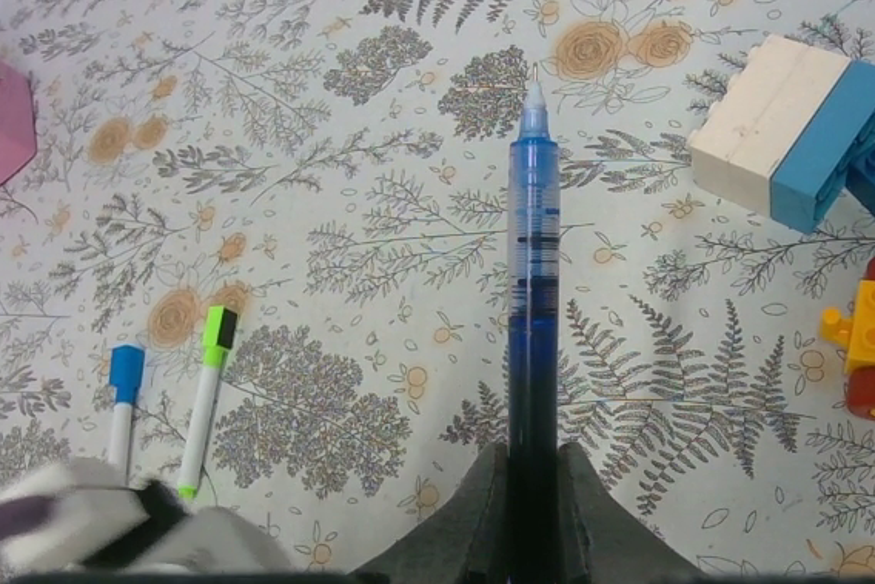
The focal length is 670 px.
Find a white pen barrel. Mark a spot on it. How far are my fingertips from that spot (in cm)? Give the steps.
Where the fingertips would meet: pixel (532, 457), depth ≈ 14.9 cm
White pen barrel: pixel (210, 376), depth ≈ 36.7 cm
Forward = object depth − fingertip depth = 36.7 − 14.9 = 21.8 cm
Right of the fingertips ≈ -17.9 cm
Down from the fingertips ≈ -1.8 cm
Straight-line distance = √(forward² + right² + down²) = √(21.8² + (-17.9)² + (-1.8)²) = 28.3 cm
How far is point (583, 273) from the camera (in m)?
0.319
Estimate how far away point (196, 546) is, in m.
0.136
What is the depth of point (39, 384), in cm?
42.3
